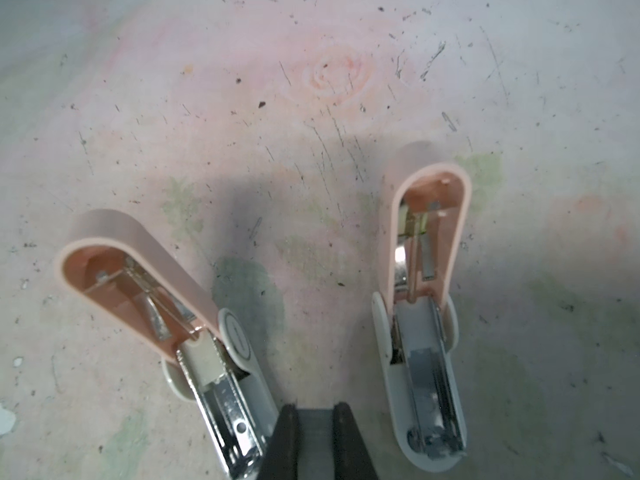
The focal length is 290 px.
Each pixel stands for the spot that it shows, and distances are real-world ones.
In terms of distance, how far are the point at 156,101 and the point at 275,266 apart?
0.392 ft

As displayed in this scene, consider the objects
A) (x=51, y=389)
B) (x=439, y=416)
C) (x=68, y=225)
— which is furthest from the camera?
(x=68, y=225)

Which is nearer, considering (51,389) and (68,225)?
(51,389)

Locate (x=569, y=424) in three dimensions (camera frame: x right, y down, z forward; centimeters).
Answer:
(10.2, 7.0, 12.0)

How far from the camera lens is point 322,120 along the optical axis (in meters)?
0.164

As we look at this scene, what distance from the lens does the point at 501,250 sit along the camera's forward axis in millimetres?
140

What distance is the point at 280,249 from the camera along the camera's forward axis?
0.478ft

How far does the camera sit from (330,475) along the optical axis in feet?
0.276

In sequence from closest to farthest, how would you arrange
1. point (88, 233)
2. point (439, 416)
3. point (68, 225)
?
point (88, 233)
point (439, 416)
point (68, 225)

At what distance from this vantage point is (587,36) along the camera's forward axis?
16.9 centimetres

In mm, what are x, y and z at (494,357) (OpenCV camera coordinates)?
(76, 48, 128)

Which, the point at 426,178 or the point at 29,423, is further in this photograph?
the point at 29,423

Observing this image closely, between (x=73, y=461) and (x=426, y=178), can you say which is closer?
(x=426, y=178)

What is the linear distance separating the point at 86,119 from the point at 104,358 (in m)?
0.130

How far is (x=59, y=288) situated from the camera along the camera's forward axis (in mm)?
146

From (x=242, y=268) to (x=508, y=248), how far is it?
0.126 meters

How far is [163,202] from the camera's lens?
15.6 cm

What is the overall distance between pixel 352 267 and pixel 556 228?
3.84 inches

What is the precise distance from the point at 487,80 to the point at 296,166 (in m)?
0.113

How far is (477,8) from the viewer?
179 mm

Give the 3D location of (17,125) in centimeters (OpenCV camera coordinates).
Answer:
(-18.2, -6.5, 17.5)

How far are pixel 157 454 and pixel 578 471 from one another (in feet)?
0.569

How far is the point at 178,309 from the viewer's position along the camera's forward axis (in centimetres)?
10.7
